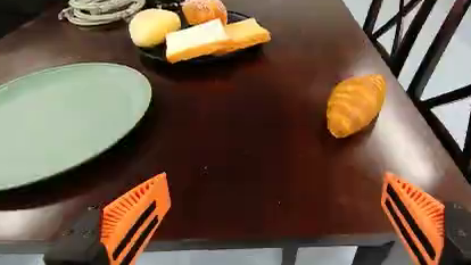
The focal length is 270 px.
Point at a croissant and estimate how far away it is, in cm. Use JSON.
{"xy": [355, 106], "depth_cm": 33.6}
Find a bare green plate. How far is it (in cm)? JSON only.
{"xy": [47, 123], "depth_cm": 34.8}
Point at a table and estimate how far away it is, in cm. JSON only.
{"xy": [264, 143], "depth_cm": 33.4}
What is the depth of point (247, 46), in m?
0.49
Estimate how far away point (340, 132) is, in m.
0.33
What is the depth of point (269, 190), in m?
0.28
